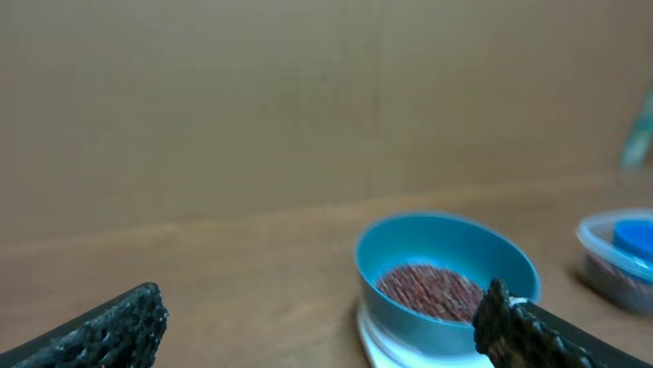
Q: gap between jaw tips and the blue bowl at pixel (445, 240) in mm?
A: Looks like 333 mm.
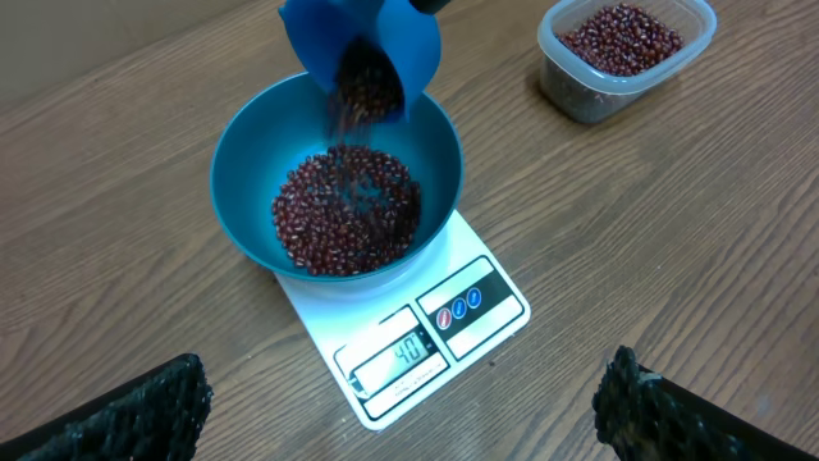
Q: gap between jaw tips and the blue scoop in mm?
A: Looks like 202 mm.
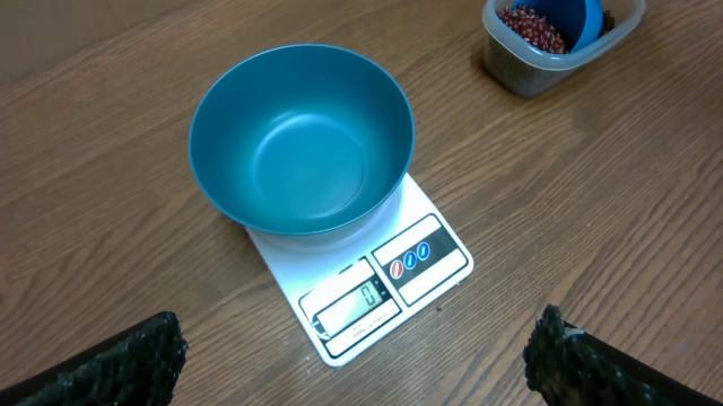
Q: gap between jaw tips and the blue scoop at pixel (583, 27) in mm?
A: Looks like 399 mm.
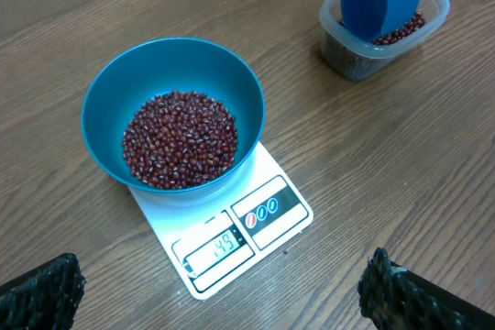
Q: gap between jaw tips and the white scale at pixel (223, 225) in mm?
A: Looks like 216 mm.
